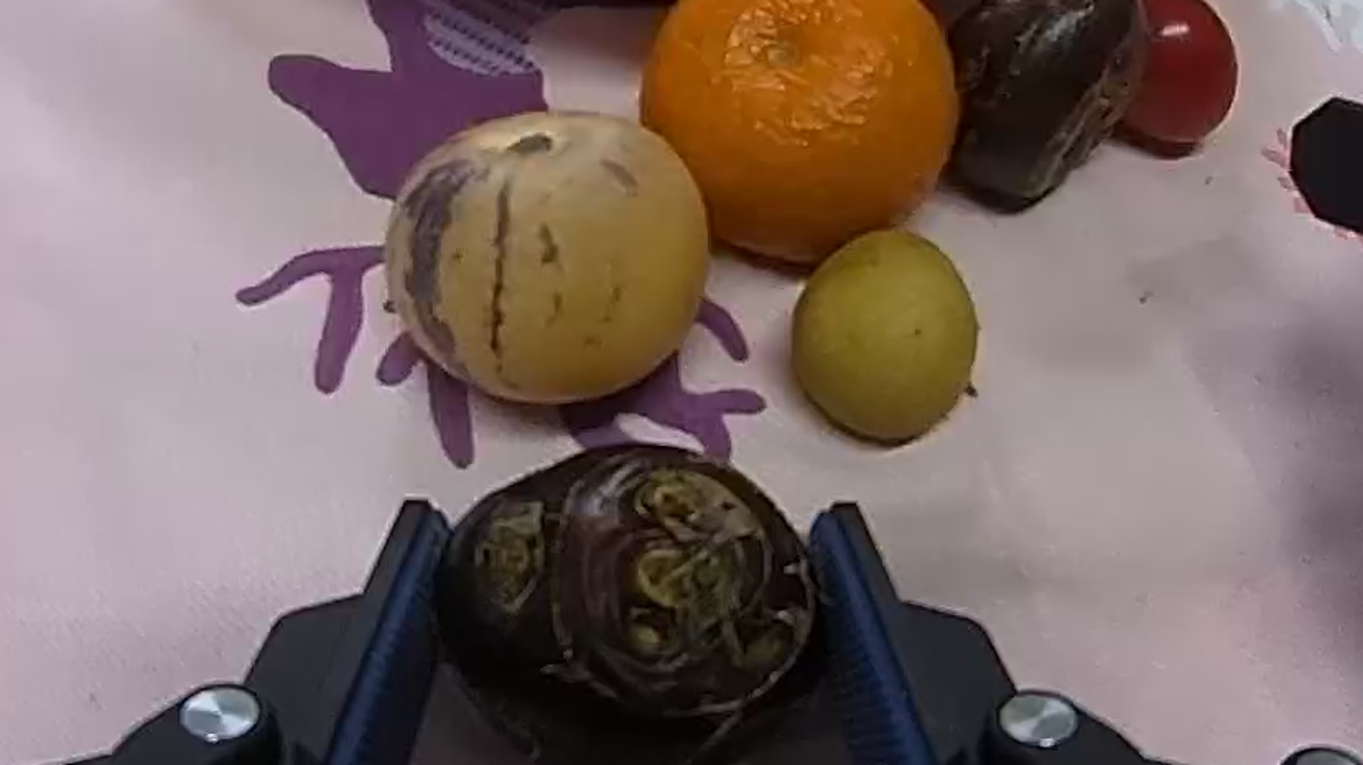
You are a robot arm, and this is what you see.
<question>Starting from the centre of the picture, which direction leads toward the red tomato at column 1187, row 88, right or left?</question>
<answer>right</answer>
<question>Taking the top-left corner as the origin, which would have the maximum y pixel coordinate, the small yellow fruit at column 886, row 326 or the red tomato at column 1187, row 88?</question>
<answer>the small yellow fruit</answer>
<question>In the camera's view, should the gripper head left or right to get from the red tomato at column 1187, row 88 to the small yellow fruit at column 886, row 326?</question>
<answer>left</answer>
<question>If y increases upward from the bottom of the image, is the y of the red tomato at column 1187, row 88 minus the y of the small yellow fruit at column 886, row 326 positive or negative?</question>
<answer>positive</answer>
